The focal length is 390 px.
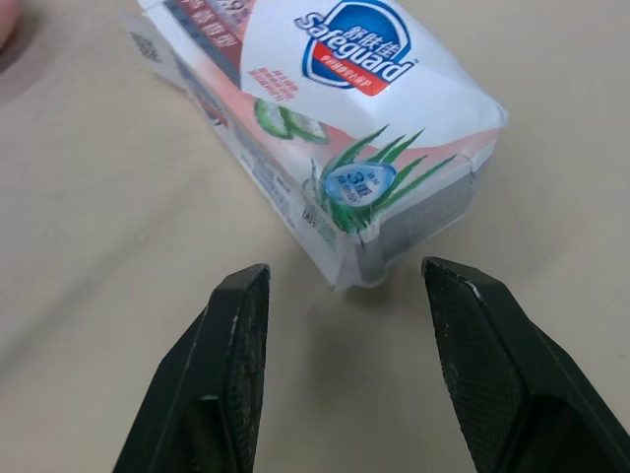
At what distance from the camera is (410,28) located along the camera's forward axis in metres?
0.11

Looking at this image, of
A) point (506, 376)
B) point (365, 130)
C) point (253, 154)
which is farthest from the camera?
point (253, 154)

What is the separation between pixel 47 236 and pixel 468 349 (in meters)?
0.13

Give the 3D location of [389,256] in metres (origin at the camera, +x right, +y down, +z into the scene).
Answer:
(0.018, 0.004, 0.097)

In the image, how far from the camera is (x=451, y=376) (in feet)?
0.28

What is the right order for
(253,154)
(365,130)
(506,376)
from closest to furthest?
(506,376), (365,130), (253,154)

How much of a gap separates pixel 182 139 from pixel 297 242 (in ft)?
0.18

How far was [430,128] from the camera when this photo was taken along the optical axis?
0.09m

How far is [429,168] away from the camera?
0.288ft

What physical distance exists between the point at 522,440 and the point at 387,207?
0.160 ft

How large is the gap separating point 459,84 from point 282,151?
0.05 meters

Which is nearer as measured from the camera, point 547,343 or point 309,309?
point 547,343

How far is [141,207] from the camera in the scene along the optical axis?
0.408 feet

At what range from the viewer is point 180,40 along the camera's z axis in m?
0.12

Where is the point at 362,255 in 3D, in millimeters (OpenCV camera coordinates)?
(11, 4, 90)

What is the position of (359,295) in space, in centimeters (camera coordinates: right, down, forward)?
(1.2, 1.6, 10.7)

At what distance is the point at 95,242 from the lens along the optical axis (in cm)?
12.1

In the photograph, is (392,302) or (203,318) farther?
(392,302)

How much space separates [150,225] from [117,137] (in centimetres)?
3.8

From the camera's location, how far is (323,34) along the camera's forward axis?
10.9 cm

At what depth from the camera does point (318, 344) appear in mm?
100

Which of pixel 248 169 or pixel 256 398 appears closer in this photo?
pixel 256 398

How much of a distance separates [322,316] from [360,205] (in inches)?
1.38
